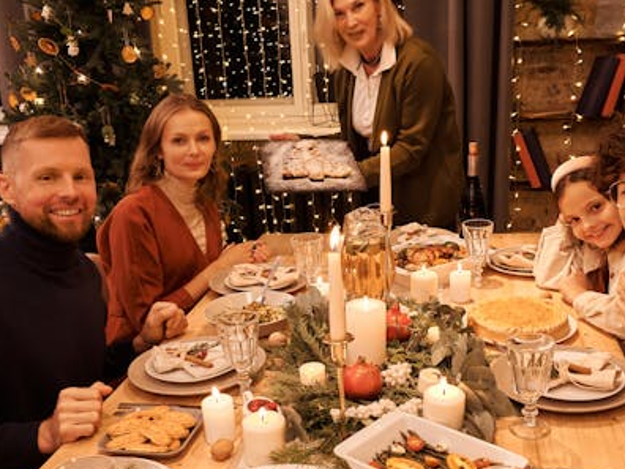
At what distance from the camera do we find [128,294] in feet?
8.25

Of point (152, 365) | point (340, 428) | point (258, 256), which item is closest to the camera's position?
point (340, 428)

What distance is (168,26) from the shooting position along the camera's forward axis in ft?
16.2

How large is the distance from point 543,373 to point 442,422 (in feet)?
0.70

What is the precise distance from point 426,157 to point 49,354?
2183 mm

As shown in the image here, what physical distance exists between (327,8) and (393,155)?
73cm

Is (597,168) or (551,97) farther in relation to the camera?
(551,97)

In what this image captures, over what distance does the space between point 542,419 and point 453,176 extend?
7.26ft

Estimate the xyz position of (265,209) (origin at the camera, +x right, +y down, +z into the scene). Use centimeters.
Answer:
(-29, -15, 475)

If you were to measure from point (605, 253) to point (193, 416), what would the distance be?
4.49ft

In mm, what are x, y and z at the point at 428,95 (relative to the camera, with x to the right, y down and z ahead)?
(532, -630, 3448)

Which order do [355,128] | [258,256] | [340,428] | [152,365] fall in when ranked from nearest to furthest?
[340,428] < [152,365] < [258,256] < [355,128]

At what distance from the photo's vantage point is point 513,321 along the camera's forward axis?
1.87 metres

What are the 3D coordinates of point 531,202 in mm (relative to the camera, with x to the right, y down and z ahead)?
(1323, -190, 4483)

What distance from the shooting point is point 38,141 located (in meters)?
1.98

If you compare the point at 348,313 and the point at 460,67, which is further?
the point at 460,67

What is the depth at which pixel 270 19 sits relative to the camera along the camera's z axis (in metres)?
4.94

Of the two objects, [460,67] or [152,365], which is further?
[460,67]

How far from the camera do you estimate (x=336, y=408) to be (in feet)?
4.76

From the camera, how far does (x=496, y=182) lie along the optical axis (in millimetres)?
4186

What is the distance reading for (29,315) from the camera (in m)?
1.85

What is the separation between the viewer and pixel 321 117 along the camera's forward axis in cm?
496

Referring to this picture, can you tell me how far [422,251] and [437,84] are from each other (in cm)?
126
